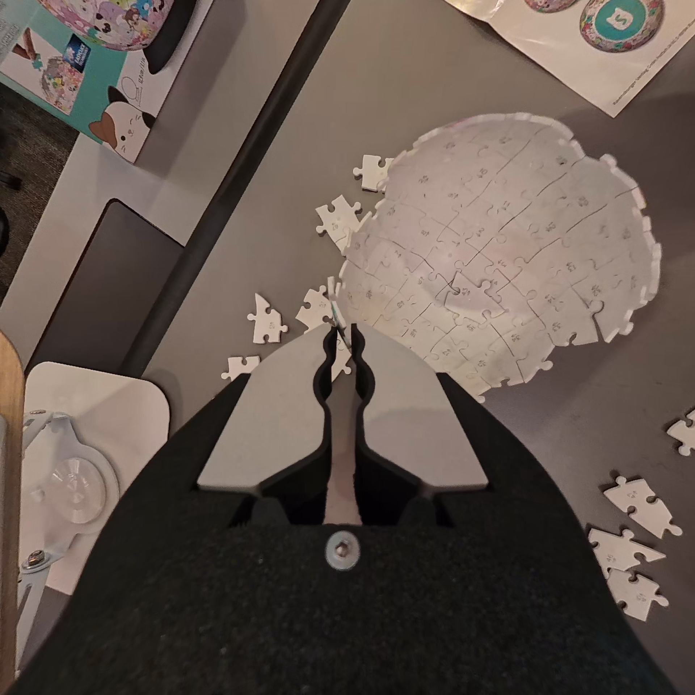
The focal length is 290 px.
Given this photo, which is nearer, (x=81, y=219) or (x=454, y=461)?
(x=454, y=461)

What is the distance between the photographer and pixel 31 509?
292 millimetres

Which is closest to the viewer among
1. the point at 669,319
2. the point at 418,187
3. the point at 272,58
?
the point at 418,187

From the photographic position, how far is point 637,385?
0.189 meters

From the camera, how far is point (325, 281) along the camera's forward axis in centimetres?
23.0

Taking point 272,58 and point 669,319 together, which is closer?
point 669,319

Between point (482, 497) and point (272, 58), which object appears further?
point (272, 58)

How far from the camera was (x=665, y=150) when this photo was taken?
182 mm

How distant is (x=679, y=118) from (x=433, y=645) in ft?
0.984

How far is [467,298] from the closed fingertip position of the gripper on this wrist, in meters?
0.105

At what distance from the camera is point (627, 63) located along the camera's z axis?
0.183 meters

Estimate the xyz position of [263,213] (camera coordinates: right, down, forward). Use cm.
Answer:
(-6.9, -11.0, 23.9)

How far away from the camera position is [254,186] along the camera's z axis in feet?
0.789

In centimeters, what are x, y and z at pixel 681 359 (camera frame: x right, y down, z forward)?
(21.0, 0.7, 18.4)

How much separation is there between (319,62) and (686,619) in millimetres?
463

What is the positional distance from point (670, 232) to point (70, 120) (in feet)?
1.361

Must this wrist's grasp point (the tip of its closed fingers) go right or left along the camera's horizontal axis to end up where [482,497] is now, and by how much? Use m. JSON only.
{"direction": "right", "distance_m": 0.029}

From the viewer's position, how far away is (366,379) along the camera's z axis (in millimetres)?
96

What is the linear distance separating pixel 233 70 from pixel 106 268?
205mm

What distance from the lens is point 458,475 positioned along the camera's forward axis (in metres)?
0.065

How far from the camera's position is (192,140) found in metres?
0.251

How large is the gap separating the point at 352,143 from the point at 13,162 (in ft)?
5.666

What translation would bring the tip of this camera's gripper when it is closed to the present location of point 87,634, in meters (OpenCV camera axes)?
(-0.037, 0.052, -0.100)

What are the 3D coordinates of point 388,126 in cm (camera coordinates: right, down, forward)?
(3.0, -16.4, 21.6)

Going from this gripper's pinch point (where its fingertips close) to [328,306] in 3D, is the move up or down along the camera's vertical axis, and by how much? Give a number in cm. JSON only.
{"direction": "up", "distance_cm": 2.2}

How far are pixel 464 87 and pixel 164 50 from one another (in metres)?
0.237

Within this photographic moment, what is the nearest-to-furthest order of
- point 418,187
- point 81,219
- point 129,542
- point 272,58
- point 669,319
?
point 129,542 → point 418,187 → point 669,319 → point 272,58 → point 81,219
